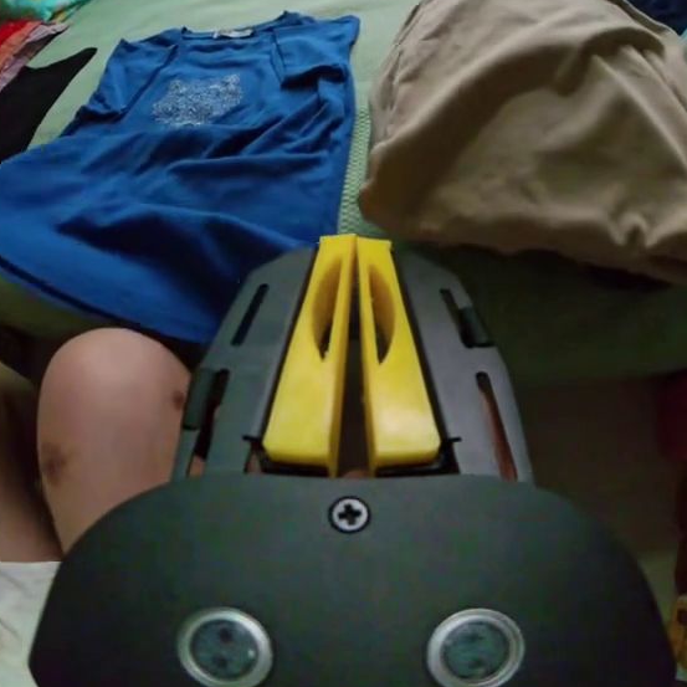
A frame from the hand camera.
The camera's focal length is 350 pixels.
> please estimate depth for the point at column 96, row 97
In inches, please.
15.7 inches.
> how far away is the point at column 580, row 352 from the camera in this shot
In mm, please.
336 millimetres.
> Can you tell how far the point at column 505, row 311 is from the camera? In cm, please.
33.2 centimetres.
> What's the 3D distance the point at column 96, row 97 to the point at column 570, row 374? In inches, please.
32.1 inches.
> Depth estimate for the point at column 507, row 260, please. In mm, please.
321 millimetres.
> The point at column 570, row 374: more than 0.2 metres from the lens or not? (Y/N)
Y.
